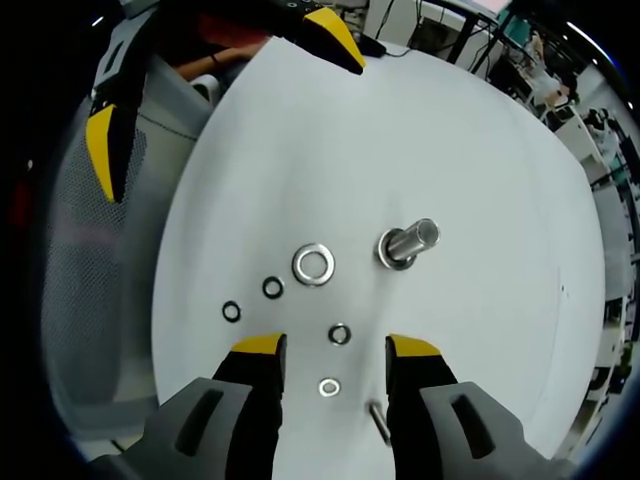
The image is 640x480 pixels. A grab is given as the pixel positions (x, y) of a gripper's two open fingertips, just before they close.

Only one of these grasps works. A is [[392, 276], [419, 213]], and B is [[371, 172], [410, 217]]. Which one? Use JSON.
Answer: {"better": "A", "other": "finger_hits_object"}

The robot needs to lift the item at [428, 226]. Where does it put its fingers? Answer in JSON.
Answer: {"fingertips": [[392, 220], [418, 270]]}

